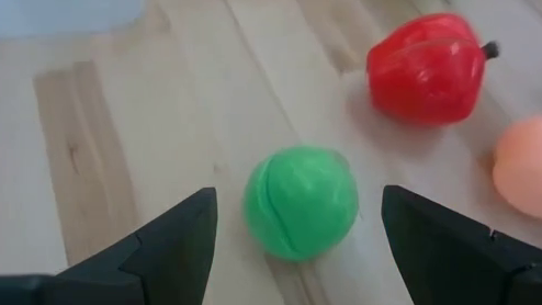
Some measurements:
Of the two, the spot at x=456, y=219 and the spot at x=534, y=202, which one is farther back? Answer in JSON.
=> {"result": "spot at x=534, y=202"}
nearer the camera? the spot at x=473, y=136 or the spot at x=539, y=199
Answer in JSON.
=> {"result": "spot at x=539, y=199"}
Tell me the distance between the camera and the spot at x=124, y=209. Give it in cm. Answer in JSON.
=> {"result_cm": 18.7}
Guess how far the spot at x=63, y=158 is from the lens. Give it in cm. Answer in JSON.
=> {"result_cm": 19.7}
